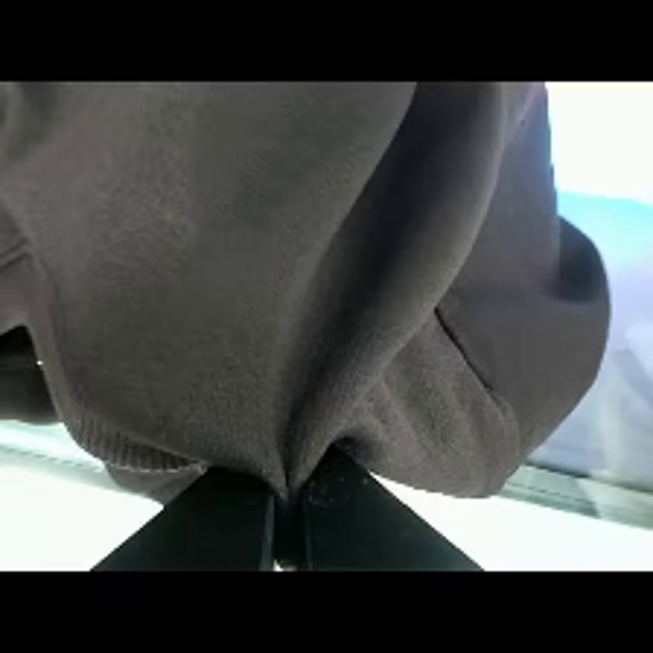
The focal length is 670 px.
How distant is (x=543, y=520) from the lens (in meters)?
0.391

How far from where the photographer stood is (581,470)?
38.0cm

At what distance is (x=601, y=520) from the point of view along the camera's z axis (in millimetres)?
390

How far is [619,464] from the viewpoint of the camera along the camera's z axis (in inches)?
14.92

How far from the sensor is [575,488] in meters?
0.383

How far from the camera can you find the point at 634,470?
1.246 ft

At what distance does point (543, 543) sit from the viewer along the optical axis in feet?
1.299

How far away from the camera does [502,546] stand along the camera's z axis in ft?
1.311

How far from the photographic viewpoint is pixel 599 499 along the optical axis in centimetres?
38.6
